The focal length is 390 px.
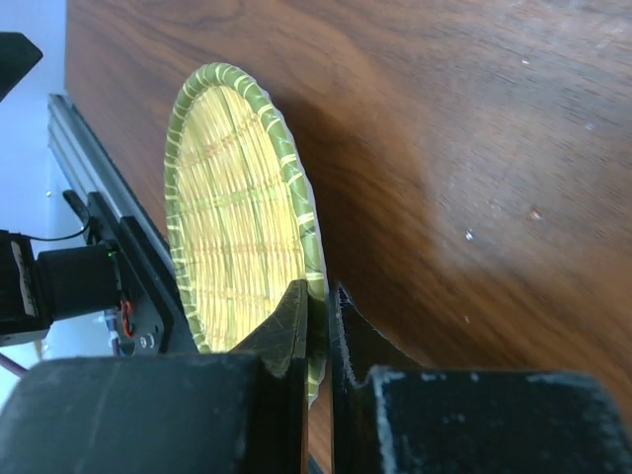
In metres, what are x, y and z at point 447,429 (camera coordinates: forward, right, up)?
(0.030, 0.010, -0.015)

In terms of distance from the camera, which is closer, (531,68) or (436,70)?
(531,68)

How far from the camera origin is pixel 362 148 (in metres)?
0.162

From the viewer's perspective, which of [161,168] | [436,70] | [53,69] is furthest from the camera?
[53,69]

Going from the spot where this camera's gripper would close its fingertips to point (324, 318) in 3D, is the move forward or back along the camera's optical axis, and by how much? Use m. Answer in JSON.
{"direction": "back", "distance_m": 0.024}

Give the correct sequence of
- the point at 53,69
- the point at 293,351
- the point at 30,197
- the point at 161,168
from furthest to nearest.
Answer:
the point at 30,197 > the point at 53,69 > the point at 161,168 > the point at 293,351

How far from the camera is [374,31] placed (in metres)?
0.151

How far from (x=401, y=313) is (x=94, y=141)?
0.415m

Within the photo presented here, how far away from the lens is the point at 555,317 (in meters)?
0.118

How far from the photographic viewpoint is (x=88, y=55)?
0.396 m

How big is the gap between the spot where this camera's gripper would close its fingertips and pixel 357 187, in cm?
4.8

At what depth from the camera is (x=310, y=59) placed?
177mm

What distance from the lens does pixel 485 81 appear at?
0.124 meters

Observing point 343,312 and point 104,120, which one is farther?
point 104,120

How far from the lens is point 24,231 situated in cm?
58.9

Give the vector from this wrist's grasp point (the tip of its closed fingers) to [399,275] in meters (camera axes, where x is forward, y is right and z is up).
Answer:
(0.008, 0.032, 0.005)

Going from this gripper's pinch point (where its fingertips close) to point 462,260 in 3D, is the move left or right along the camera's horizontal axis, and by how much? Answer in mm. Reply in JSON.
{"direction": "right", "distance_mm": 50}

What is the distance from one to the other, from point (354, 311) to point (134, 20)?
320 mm

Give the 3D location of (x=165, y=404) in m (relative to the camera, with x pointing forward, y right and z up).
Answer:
(0.032, -0.013, -0.013)

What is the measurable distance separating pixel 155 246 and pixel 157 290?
39mm

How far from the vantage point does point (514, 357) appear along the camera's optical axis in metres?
0.128

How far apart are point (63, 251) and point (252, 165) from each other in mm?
248

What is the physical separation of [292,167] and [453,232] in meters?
0.061

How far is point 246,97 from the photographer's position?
152 millimetres

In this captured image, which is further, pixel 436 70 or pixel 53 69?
pixel 53 69

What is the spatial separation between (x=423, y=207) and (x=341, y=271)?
52 millimetres

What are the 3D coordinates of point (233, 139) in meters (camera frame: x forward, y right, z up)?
(0.193, -0.045, 0.051)
